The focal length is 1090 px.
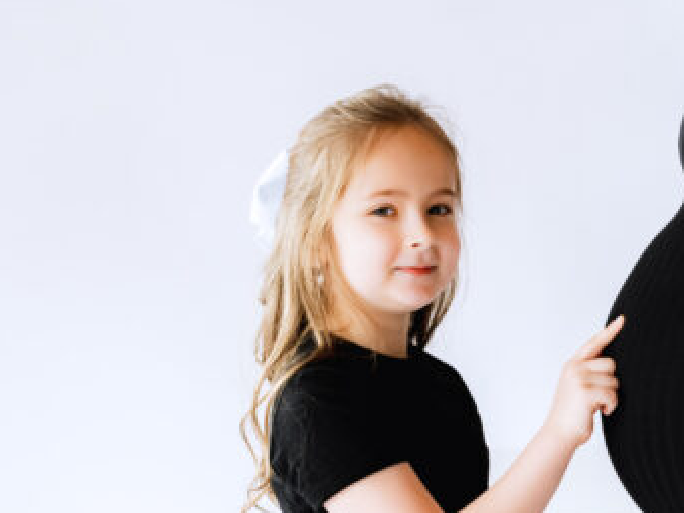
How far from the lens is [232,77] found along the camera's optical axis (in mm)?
1933

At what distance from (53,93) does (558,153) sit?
0.89 meters

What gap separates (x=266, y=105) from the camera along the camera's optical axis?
6.32 ft

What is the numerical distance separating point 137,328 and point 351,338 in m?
0.89

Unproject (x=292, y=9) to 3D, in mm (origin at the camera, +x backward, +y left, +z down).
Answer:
(-1931, 85, -430)

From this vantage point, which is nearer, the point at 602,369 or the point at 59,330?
the point at 602,369

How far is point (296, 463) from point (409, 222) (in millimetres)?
258

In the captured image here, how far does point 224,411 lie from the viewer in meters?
1.89

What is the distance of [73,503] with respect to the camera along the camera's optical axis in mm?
1895

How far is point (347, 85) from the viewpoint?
1913mm

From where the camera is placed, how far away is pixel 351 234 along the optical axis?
108 cm

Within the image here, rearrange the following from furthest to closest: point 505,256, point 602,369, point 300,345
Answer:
point 505,256 > point 300,345 > point 602,369

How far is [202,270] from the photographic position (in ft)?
6.29

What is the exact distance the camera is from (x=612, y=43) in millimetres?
1898

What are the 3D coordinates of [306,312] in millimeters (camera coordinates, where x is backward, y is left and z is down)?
(-1117, 35, 58)

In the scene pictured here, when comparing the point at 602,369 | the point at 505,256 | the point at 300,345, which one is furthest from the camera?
the point at 505,256

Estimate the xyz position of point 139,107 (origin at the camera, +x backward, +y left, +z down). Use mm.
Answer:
(-1948, 353, -260)

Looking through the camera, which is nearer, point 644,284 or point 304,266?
point 644,284

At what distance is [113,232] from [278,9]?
1.59 ft

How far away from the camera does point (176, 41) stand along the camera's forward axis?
1.95 metres

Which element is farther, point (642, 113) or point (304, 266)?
point (642, 113)

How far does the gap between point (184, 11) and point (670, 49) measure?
85cm

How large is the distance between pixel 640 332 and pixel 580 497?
822 mm
